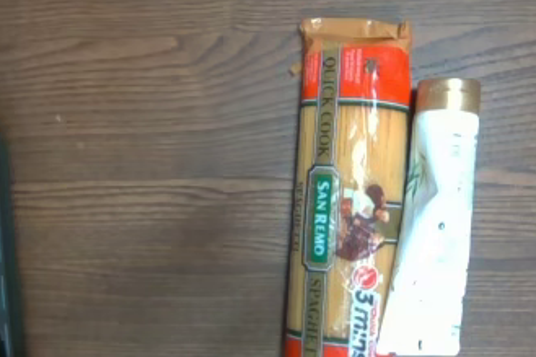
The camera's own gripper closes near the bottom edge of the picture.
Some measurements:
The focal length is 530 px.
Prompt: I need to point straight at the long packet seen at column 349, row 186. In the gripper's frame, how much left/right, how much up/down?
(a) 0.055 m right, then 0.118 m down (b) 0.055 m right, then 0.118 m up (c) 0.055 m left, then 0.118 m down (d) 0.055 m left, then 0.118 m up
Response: a

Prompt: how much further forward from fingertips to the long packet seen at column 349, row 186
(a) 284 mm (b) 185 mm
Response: a

